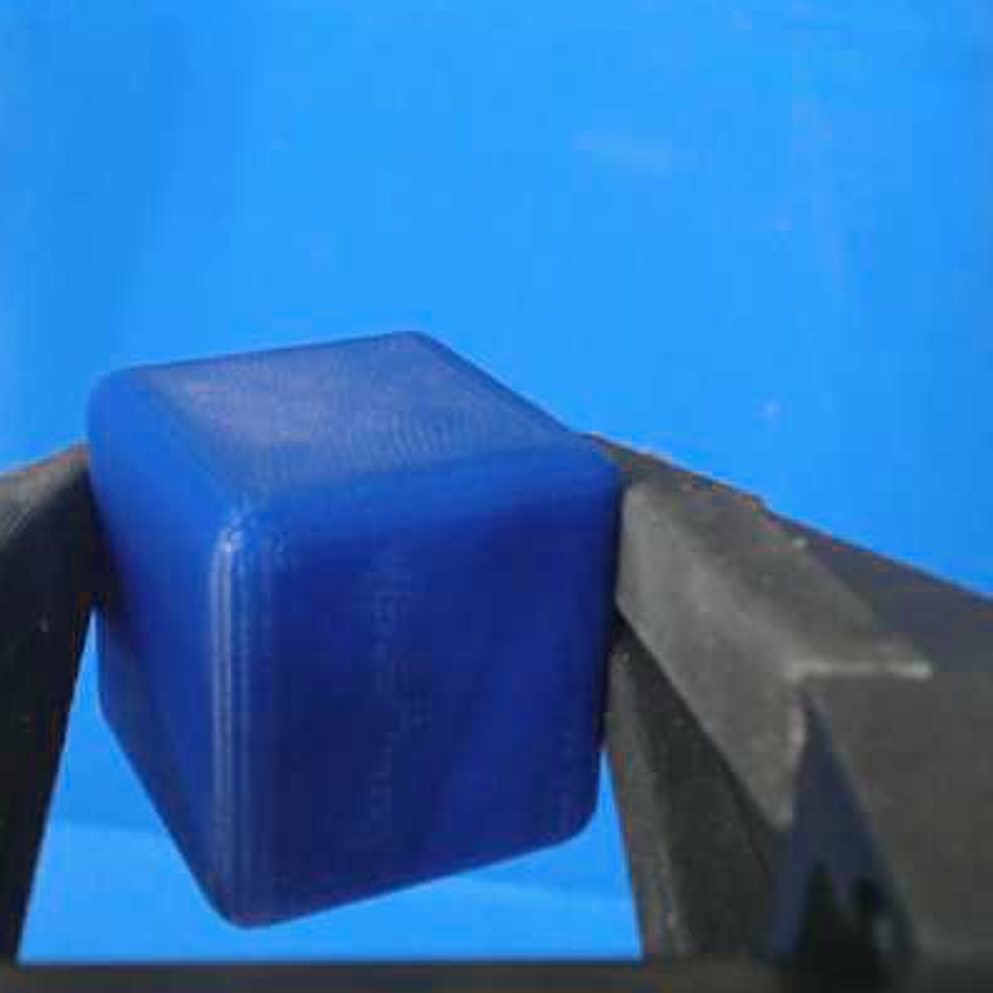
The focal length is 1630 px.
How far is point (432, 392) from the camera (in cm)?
14.2
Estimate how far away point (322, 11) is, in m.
0.488
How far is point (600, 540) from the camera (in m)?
0.126
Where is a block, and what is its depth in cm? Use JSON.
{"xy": [347, 620], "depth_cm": 12.4}
